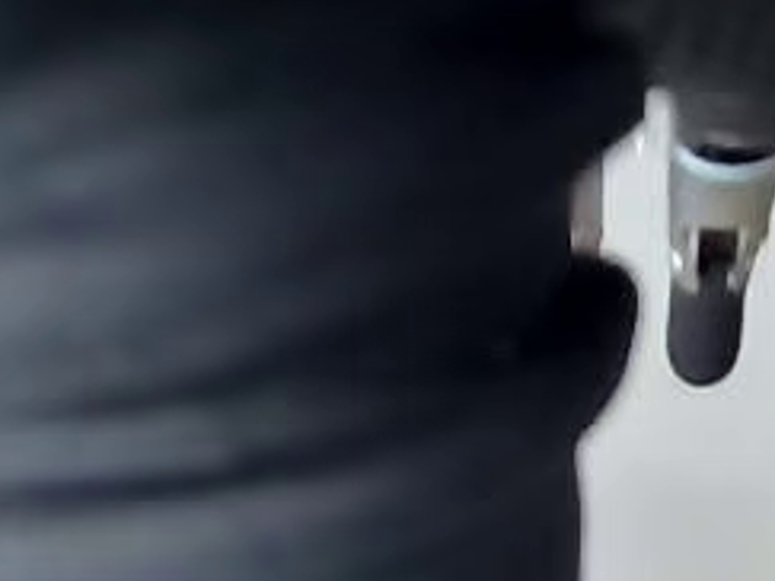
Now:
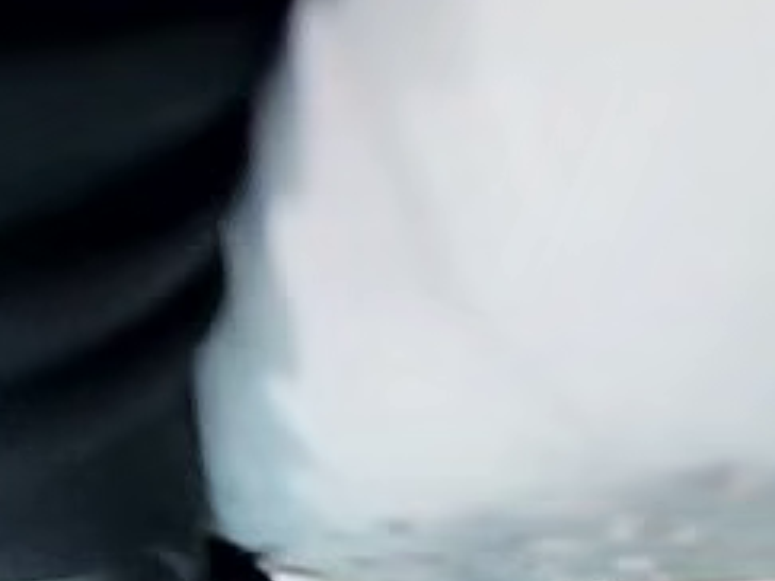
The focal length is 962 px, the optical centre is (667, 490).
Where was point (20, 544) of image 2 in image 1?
on the gripper
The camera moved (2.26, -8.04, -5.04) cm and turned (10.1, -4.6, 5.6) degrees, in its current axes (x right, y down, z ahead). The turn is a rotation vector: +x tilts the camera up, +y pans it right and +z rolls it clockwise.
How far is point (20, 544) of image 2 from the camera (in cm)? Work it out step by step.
Match in image 1: it moves with the camera, so can't triangulate
Estimated depth ~ 7.1 cm
